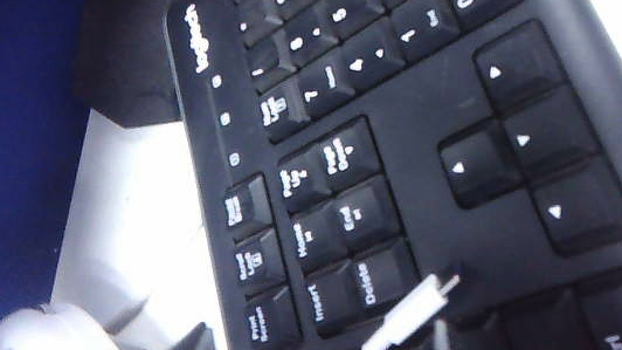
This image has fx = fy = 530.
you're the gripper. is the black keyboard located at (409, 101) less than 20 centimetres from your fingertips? yes
